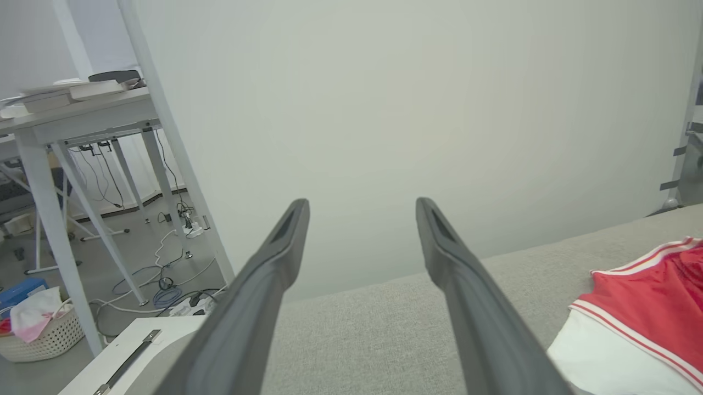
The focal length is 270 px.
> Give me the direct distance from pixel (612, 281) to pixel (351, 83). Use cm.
About 50.1 cm.
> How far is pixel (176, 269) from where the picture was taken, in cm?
Somewhere near 136.1 cm.
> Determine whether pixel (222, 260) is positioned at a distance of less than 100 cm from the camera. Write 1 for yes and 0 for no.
1
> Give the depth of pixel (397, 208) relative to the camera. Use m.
Pixel (397, 208) sits about 0.628 m away.
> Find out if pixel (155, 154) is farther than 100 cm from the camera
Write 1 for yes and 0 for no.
1
